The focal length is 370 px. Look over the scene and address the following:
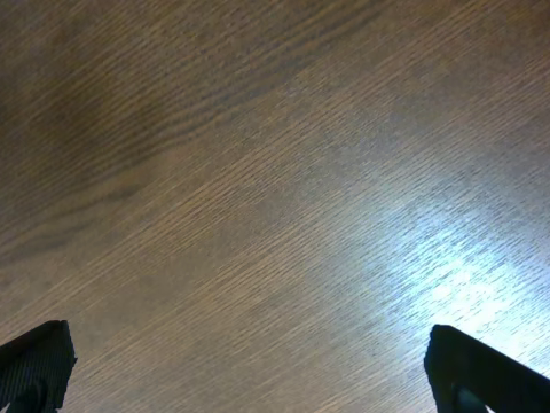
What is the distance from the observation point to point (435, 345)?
9.4 cm

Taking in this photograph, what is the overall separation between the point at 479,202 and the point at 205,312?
0.18m

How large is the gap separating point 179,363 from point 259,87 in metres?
0.17

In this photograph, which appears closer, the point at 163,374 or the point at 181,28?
the point at 181,28

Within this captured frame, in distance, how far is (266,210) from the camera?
0.22m

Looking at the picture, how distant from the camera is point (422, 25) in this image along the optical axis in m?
0.21

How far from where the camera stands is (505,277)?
0.24 m

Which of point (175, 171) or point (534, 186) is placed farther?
point (534, 186)

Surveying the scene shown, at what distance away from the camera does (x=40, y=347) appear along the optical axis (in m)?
0.08

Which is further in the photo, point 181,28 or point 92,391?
point 92,391

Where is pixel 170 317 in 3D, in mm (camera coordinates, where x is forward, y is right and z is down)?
(224, -65, 68)

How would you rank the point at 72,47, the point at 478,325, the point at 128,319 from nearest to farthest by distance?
the point at 72,47 → the point at 128,319 → the point at 478,325

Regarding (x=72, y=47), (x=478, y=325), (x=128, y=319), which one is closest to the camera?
(x=72, y=47)

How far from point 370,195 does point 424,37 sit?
9.2 cm

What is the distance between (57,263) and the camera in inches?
8.34

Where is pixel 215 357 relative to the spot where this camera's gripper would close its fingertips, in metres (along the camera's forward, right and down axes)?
(0.137, -0.030, 0.060)

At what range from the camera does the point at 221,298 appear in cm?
22.6

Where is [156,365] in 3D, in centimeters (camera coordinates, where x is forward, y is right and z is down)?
(22.8, -7.5, 10.0)

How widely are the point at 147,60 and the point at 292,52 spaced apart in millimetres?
80

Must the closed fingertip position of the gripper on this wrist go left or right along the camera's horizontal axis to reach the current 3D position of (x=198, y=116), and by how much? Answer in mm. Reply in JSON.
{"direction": "left", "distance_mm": 36}

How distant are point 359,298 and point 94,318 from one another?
0.16 m

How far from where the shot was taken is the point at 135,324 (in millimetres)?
223

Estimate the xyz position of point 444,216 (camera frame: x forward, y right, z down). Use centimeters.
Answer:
(23.1, 10.1, 0.6)

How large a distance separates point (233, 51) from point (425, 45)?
0.11m

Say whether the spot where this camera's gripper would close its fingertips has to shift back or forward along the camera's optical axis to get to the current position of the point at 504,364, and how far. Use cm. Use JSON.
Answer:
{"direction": "back", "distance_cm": 2.1}

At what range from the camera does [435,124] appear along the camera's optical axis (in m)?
0.22

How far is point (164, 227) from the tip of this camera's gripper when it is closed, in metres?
0.14
